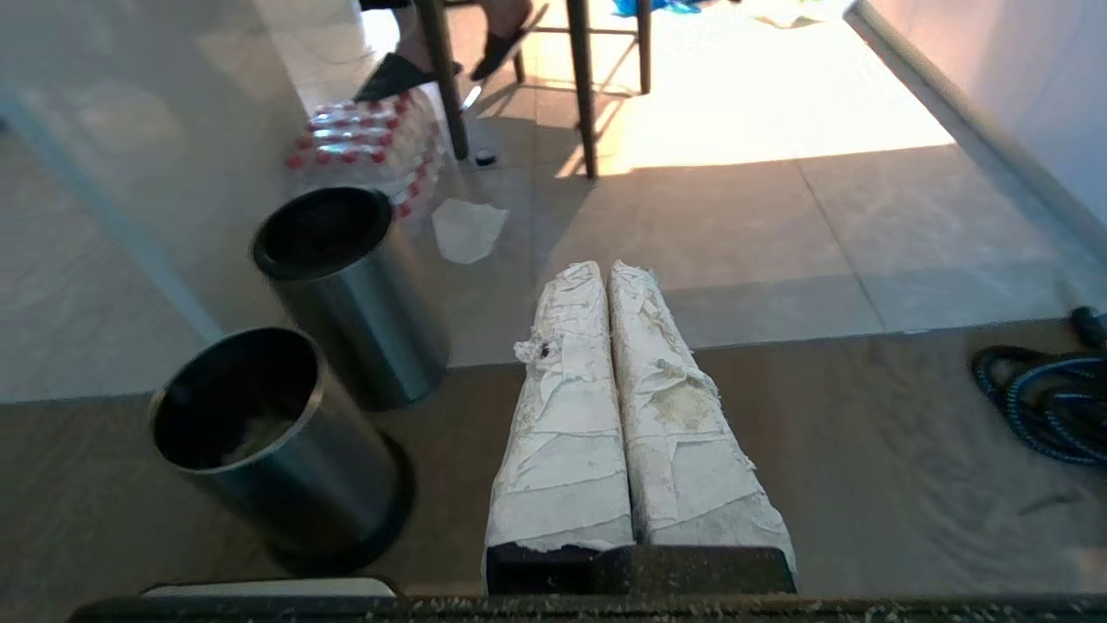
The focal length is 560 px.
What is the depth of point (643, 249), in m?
1.16
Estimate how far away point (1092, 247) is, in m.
1.06
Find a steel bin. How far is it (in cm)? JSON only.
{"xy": [285, 492], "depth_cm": 63.5}
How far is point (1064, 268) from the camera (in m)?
1.05
